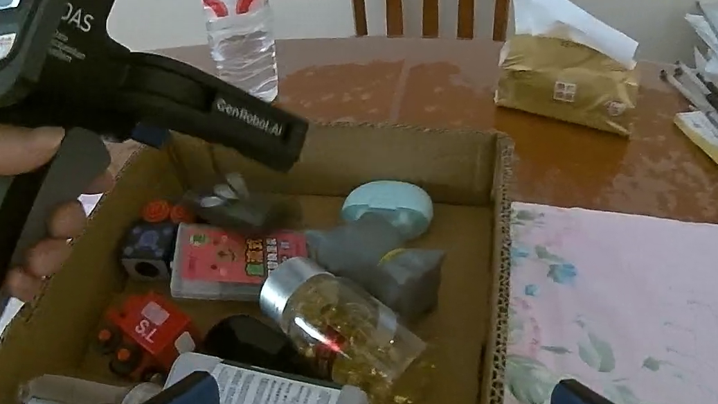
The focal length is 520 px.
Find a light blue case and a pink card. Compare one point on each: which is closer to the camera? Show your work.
Light blue case: at (387, 204), depth ~ 32.7 cm
Pink card: at (241, 260), depth ~ 29.3 cm
Depths: 29.3 < 32.7
Closer to the camera: pink card
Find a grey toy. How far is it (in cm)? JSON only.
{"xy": [383, 262], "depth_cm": 26.8}
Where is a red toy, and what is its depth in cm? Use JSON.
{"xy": [149, 332], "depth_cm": 25.6}
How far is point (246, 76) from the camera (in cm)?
46.3
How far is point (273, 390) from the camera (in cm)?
19.6
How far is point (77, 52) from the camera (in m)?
0.14
